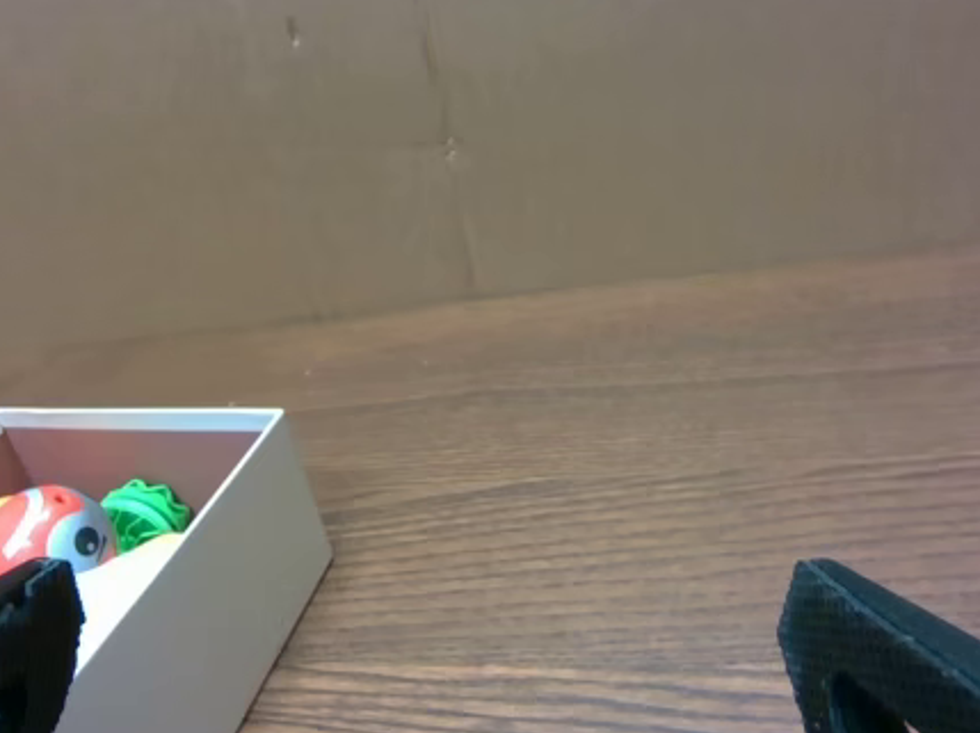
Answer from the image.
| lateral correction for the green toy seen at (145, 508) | left |
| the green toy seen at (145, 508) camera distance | 0.372 metres |
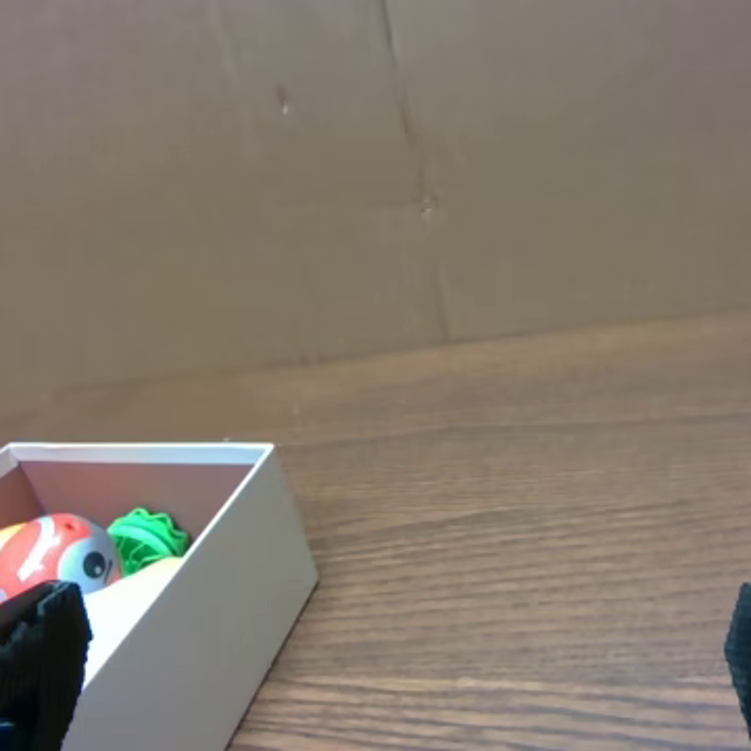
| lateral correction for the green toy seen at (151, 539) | left |
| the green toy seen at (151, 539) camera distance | 0.372 metres |
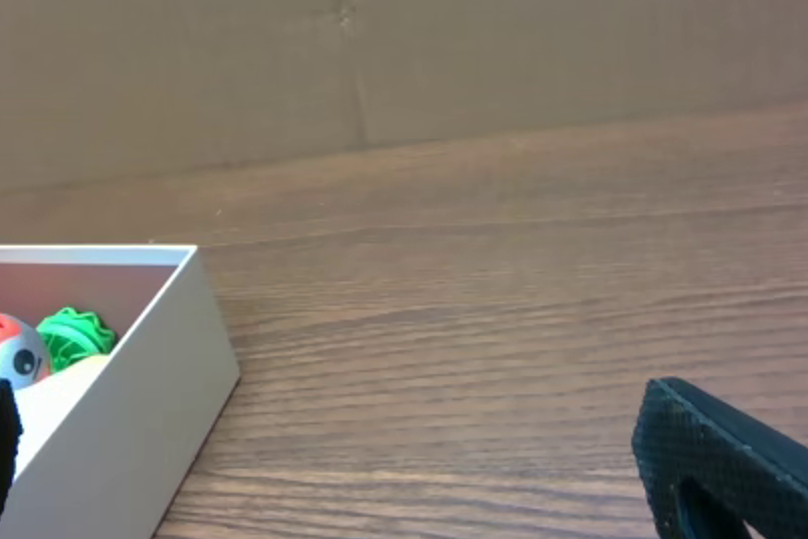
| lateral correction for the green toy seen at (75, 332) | left |
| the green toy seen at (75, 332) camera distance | 0.372 metres |
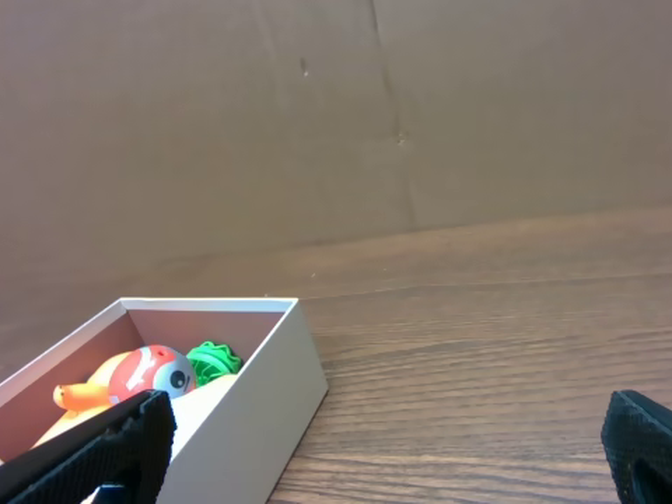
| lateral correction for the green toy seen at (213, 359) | left |
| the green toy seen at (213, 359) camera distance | 0.372 metres |
